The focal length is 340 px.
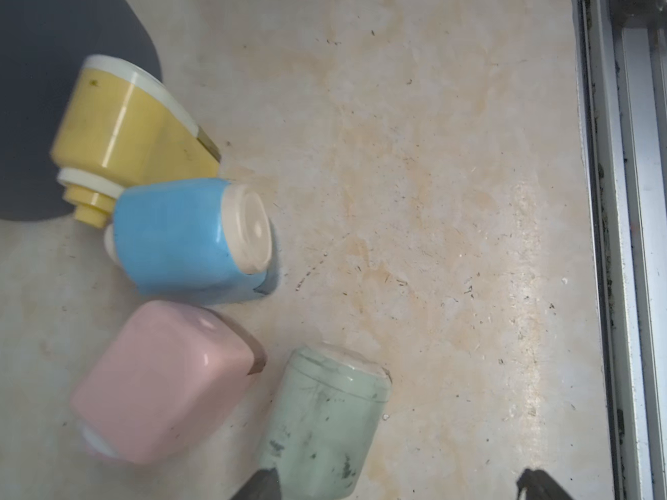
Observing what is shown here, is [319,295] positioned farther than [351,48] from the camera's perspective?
No

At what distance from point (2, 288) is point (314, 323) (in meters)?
0.228

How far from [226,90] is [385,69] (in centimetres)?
12.9

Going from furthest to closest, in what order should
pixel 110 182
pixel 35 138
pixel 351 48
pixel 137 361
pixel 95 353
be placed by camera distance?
1. pixel 351 48
2. pixel 95 353
3. pixel 35 138
4. pixel 110 182
5. pixel 137 361

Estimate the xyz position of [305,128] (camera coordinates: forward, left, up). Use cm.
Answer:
(28.6, 1.8, 8.8)

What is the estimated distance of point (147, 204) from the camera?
19.4cm

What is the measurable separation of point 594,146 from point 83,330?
1.329ft

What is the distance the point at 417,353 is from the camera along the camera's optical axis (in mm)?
230

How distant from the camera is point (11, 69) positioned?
20.3 cm

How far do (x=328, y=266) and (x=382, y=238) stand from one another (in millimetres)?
45

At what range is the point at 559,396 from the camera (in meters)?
0.208

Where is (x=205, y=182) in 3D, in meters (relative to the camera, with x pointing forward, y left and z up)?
(0.196, 0.064, 0.031)

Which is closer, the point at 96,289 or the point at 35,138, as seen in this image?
the point at 35,138

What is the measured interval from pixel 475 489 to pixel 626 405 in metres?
0.120

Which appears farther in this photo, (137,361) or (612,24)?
(612,24)

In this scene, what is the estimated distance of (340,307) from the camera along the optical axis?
0.247m

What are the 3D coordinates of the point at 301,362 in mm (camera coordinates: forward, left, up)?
(164, 14, -51)

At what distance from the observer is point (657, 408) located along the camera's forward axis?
19.7cm

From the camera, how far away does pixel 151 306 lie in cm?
18.8

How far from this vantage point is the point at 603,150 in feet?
0.807

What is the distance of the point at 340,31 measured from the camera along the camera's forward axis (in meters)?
0.302

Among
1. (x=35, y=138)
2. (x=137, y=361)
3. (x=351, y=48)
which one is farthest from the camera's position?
(x=351, y=48)

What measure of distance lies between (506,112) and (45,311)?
1.221ft
